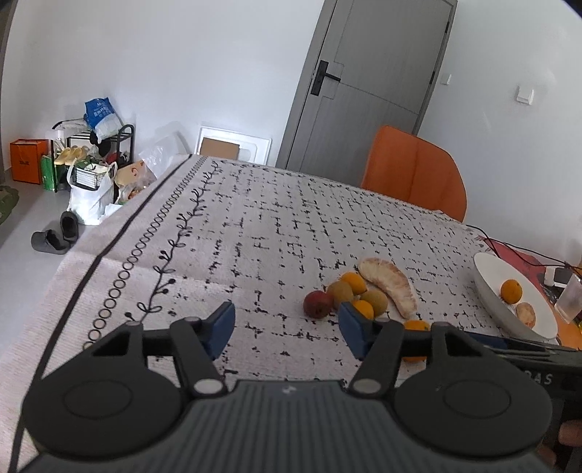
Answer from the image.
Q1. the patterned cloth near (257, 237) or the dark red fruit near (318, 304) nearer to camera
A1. the dark red fruit

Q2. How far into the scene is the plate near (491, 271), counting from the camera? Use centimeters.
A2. 38 centimeters

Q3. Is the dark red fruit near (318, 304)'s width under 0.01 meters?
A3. no

